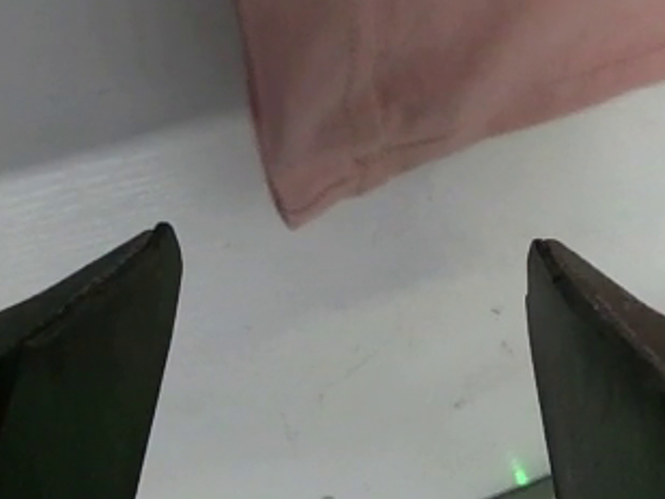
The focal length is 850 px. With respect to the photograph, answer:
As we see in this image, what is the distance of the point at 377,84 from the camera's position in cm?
18.5

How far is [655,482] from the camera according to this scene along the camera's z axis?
0.265 feet

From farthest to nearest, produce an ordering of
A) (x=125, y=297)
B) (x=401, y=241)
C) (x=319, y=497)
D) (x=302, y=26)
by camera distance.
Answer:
(x=319, y=497), (x=401, y=241), (x=302, y=26), (x=125, y=297)

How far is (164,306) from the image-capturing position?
143mm

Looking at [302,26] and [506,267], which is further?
[506,267]

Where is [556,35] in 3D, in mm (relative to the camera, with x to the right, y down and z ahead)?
(53, -50, 191)

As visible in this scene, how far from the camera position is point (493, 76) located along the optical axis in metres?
0.192

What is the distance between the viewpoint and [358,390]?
0.808 feet

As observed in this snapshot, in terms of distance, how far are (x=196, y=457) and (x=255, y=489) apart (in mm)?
26

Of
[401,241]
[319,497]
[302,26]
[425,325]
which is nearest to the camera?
[302,26]

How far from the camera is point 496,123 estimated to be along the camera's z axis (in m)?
0.202

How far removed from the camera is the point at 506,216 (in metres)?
0.223

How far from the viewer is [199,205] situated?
191 mm

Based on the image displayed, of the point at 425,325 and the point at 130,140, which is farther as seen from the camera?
the point at 425,325

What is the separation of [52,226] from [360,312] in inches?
3.28

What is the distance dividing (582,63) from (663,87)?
0.030 m

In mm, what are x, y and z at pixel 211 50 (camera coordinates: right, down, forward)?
(-24, -40, 169)

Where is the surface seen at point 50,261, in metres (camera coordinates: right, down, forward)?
(-0.061, 0.002, 0.189)

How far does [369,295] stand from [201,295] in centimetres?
4.5

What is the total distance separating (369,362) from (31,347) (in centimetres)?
15.3

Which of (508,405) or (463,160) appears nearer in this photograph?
(463,160)

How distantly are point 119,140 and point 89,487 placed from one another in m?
0.083

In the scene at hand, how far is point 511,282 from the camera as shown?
239 mm
